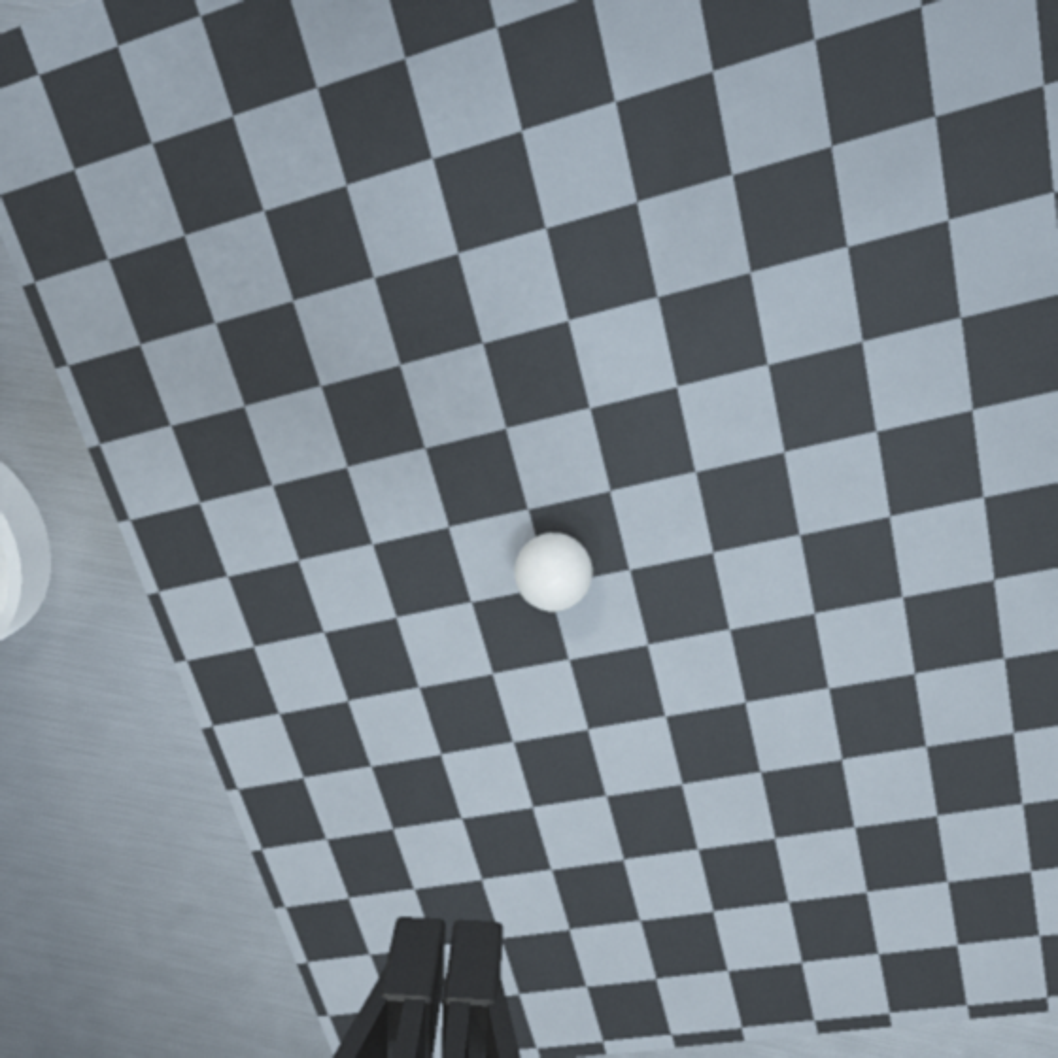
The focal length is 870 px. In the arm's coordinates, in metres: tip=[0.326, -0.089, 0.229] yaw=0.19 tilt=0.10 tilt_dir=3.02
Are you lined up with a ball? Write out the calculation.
Ball: at (552, 571)
Spot straight below the gripper: (555, 568)
Offset right in the image ~ -0.001 m
Offset up in the image ~ -0.001 m
Image right, in the arm's axes = (cos(yaw), sin(yaw)) = (cos(0.19), sin(0.19)) = (0.982, 0.189)
Image up, in the arm's axes = (-sin(yaw), cos(yaw)) = (-0.189, 0.982)
Move = offset right * image right + offset up * image up = -0.001 * (0.982, 0.189) + (-0.001) * (-0.189, 0.982) = (-0.001, -0.001) m
Target = tip + move = (0.326, -0.089) + (-0.001, -0.001) = (0.325, -0.090) m
Distance to move = sqrt((-0.001)**2 + (-0.001)**2) = 0.001 m
Lined up (within 0.02 m)? 0.001 < 0.02, so yes
